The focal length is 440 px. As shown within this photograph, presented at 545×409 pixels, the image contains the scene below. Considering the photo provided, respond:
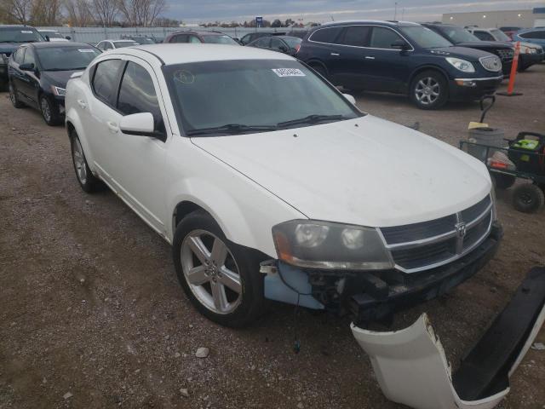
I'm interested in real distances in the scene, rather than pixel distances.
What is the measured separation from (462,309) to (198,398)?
6.09 feet

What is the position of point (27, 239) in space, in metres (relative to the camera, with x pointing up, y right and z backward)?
(-0.33, -2.27, -4.04)

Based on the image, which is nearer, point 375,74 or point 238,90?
point 238,90

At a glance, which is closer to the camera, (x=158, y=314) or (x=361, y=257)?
(x=361, y=257)

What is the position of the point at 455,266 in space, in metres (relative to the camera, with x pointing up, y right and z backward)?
(-0.34, 1.00, -2.37)

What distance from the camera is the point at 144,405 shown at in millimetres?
2266

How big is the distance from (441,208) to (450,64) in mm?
7925

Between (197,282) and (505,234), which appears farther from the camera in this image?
(505,234)

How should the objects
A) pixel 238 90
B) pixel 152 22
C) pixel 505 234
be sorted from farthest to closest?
pixel 152 22 > pixel 505 234 > pixel 238 90

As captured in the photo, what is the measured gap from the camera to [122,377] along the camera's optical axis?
2438 millimetres

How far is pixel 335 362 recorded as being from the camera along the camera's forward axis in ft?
8.36

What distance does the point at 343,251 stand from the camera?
2115mm

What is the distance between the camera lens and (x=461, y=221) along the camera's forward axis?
239cm

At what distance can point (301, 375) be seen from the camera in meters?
2.45

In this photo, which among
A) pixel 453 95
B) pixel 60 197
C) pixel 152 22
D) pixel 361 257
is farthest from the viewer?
pixel 152 22

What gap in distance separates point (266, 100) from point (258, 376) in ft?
6.42

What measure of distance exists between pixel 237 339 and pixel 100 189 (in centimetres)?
313

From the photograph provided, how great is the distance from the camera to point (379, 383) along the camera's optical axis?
7.19 feet

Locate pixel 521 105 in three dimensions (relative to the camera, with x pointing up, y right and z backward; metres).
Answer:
(2.39, 5.99, -10.48)

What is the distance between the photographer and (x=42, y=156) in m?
6.65

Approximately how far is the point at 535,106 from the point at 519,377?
983 cm

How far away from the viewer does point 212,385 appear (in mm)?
2385

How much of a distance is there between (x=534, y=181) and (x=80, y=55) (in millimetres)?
9052
